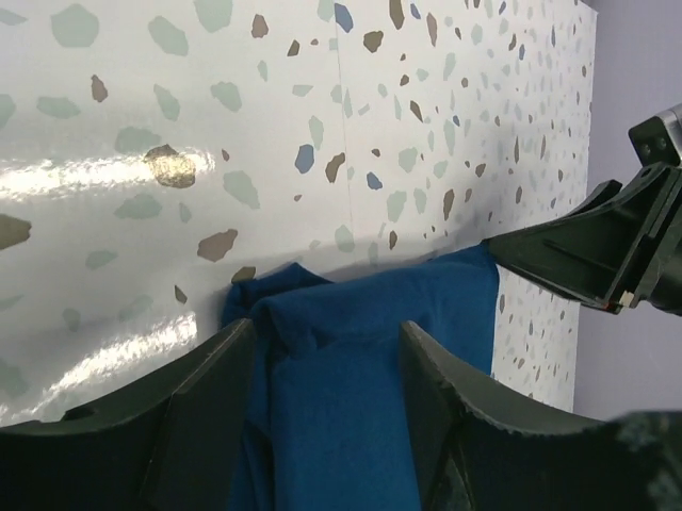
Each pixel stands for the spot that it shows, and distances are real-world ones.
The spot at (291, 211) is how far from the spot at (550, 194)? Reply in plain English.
39.3 cm

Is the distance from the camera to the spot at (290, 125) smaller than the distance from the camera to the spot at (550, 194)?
yes

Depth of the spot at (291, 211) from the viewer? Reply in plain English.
Roughly 21.3 cm.

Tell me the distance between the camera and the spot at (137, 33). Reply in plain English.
The spot at (137, 33) sits about 15.1 cm away.

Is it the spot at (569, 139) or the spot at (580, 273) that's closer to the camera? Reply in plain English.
The spot at (580, 273).

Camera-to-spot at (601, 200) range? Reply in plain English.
The spot at (601, 200) sits about 31.8 cm away.

